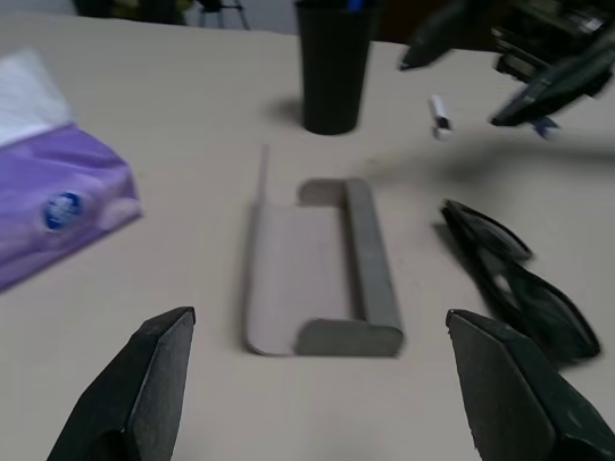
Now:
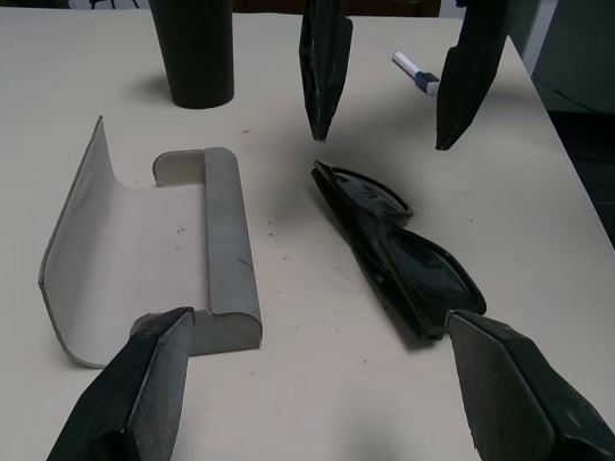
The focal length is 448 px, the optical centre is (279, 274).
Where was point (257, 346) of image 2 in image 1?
[393, 355]
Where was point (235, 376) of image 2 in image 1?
[380, 377]
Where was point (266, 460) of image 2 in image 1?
[410, 448]
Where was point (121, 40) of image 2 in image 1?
[250, 60]
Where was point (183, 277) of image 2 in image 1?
[329, 289]
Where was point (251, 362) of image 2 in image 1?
[393, 369]
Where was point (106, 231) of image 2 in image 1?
[261, 241]
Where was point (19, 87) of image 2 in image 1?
[168, 101]
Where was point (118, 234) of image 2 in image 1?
[270, 245]
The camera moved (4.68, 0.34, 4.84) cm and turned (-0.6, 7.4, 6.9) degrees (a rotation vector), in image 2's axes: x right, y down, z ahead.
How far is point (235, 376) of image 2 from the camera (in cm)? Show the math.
Same point in image 1: (380, 377)
Lens distortion: small
With the camera's turn undone = (380, 377) rotated by (0.6, -7.4, -6.9) degrees = (332, 361)
Shift in x = 332 - 235 = 97 px
Pixels from centre = 332 - 279 = 53 px
Depth = (focal length * move right - pixels from centre * move ahead) / shift = (448 * 4.68 - 53 * 4.84) / 97 = (2096.64 - 256.52) / 97 = 1840.12 / 97 = 19.0 cm
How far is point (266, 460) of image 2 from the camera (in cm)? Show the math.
Same point in image 1: (410, 448)
Lens distortion: small
With the camera's turn undone = (410, 448) rotated by (0.6, -7.4, -6.9) degrees = (368, 424)
Shift in x = 368 - 266 = 102 px
Pixels from centre = 368 - 279 = 89 px
Depth = (focal length * move right - pixels from centre * move ahead) / shift = (448 * 4.68 - 89 * 4.84) / 102 = (2096.64 - 430.76) / 102 = 1665.88 / 102 = 16.3 cm
